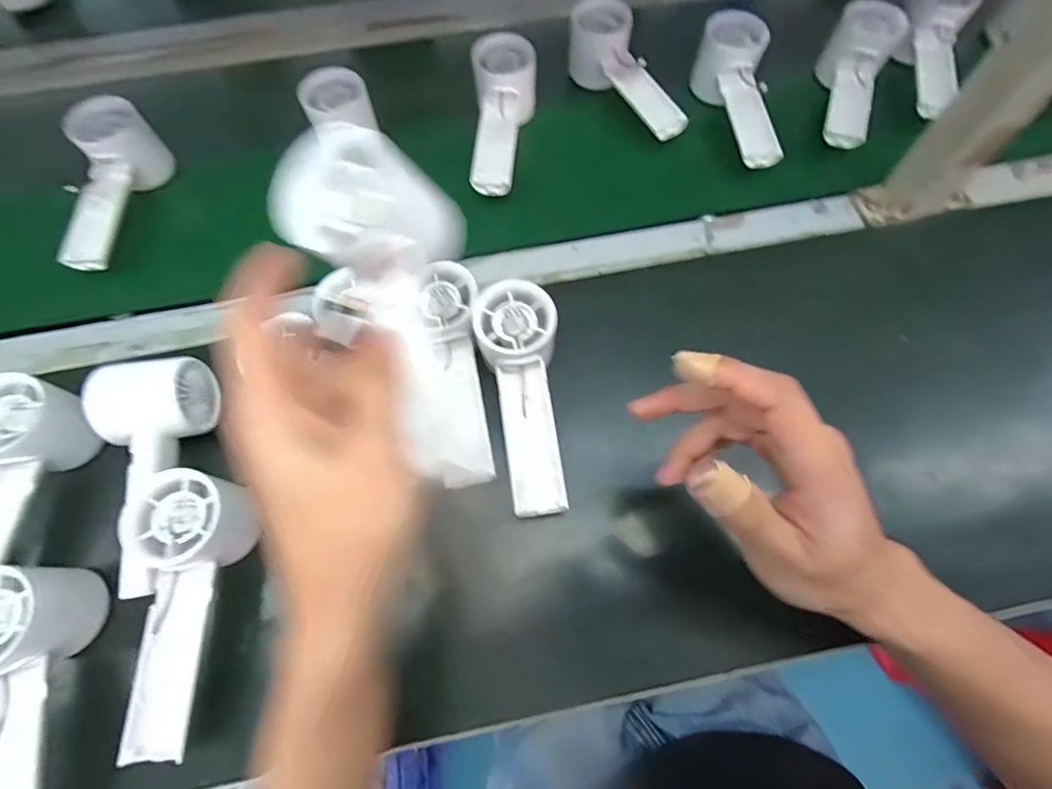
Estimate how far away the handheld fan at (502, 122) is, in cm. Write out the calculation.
Edges: (502, 32), (501, 197)
True size ≈ 15.7 cm
Size in pixels = √((502 - 501)² + (197 - 32)²) = 165 px
Focal length ≈ 470 px
Depth = focal length · true size / size in pixels = 470 · 15.7 / 165 = 44.7 cm
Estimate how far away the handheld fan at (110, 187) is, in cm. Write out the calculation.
Edges: (111, 94), (105, 270)
True size ≈ 15.5 cm
Size in pixels = √((111 - 105)² + (270 - 94)²) = 176 px
Depth = focal length · true size / size in pixels = 470 · 15.5 / 176 = 41.4 cm
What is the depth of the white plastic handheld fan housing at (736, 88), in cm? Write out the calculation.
Edges: (730, 9), (749, 169)
True size ≈ 15.3 cm
Size in pixels = √((749 - 730)² + (169 - 9)²) = 161 px
Depth = focal length · true size / size in pixels = 470 · 15.3 / 161 = 44.7 cm
